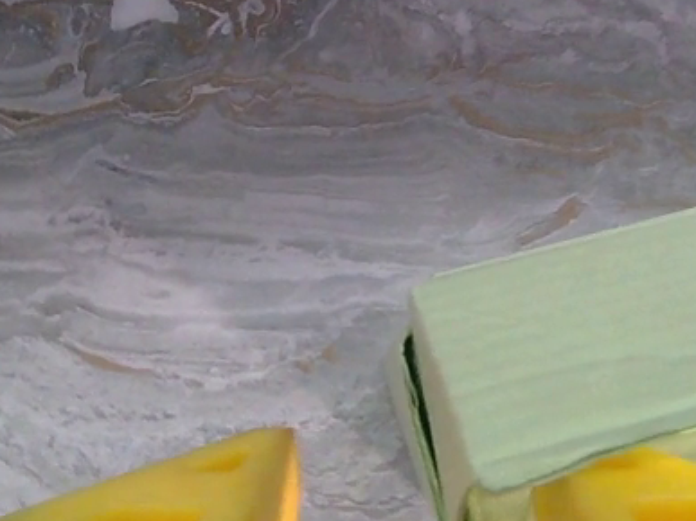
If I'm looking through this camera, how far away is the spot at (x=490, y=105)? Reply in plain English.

About 21.9 cm from the camera.

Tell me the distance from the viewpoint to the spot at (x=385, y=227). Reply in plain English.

The spot at (x=385, y=227) sits about 21.3 cm away.

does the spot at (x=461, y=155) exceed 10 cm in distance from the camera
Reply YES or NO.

YES

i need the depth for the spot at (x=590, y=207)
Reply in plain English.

Its depth is about 21.2 cm.

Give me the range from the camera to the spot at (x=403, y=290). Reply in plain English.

21.0 cm or so.

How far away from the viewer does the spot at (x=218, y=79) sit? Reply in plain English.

22.4 cm.

